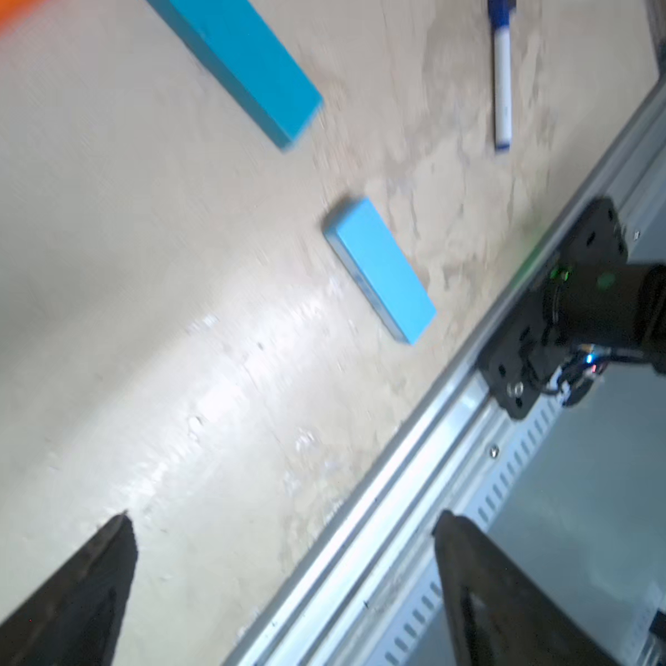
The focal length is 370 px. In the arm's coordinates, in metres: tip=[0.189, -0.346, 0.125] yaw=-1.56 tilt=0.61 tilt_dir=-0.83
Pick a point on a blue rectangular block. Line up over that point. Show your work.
Blue rectangular block: at (220, 29)
Where the gripper would land: (204, 418)
Offset right in the image ≈ 0.007 m
Offset up in the image ≈ 0.166 m
Image right, in the arm's axes = (cos(yaw), sin(yaw)) = (cos(-1.56), sin(-1.56)) = (0.011, -1.000)
Image up, in the arm's axes = (-sin(yaw), cos(yaw)) = (1.000, 0.011)
Move = offset right × image right + offset up × image up = 0.007 × (0.011, -1.000) + 0.166 × (1.000, 0.011) = (0.166, -0.005) m
New position = tip + move = (0.189, -0.346) + (0.166, -0.005) = (0.355, -0.351) m
Distance to move = √(0.166² + (-0.005)²) = 0.166 m
Already lined up (within 0.02 m)? 0.166 ≥ 0.02, so no
